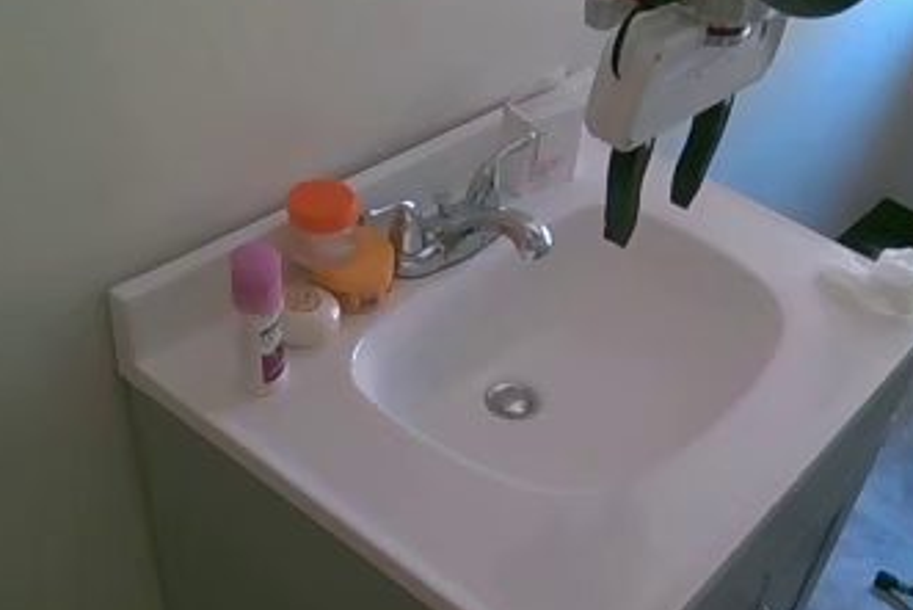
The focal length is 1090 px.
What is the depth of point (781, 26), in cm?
79.1
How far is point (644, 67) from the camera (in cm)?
66.9
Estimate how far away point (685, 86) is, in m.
0.724
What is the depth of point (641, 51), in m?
0.668
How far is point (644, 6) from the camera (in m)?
0.657
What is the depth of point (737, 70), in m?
0.778
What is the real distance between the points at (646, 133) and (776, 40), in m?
0.162
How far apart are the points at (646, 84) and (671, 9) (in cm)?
5.2
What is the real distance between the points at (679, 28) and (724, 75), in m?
0.091
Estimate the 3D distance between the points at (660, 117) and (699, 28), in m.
0.059
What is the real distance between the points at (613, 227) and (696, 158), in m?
0.094
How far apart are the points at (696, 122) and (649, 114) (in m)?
0.128
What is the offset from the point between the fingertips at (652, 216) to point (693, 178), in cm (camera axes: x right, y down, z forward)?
3.3, -3.1, 0.8
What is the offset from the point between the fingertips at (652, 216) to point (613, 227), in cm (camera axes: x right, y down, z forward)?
-3.1, 1.4, -3.6
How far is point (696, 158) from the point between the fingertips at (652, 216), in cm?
5.5
